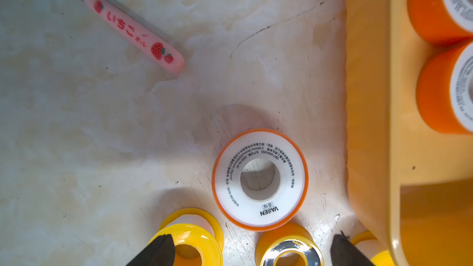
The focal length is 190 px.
Left or right: which way must the jaws travel to line up with the orange sealing tape roll located at column 259, row 179?

right

After going 3 cm forward, am I still short of the orange sealing tape roll located at column 259, row 179? (yes/no)

yes

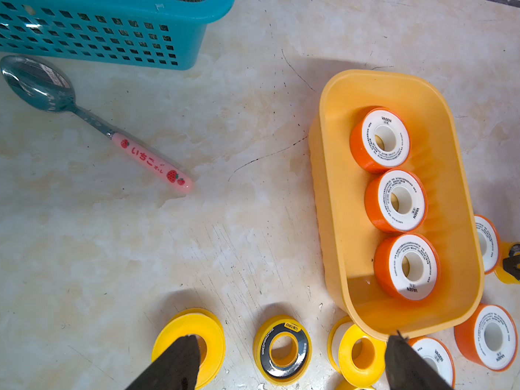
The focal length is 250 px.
Left or right: which way must the jaws travel to line up with the shiny metal spoon located at column 37, row 82?

left

After going 10 cm forward, am I still short of the shiny metal spoon located at column 37, row 82? (yes/no)

yes

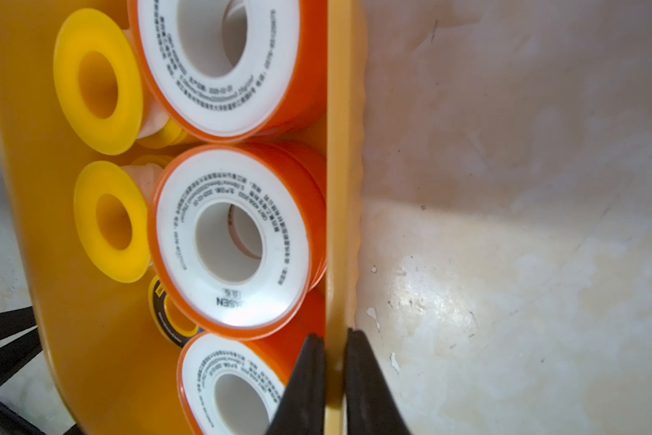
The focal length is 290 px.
Left or right: which way must the jaws travel to line up with the storage box located at column 14, row 115?

left

After going 20 cm forward, am I still short of the storage box located at column 14, row 115? (yes/no)

no

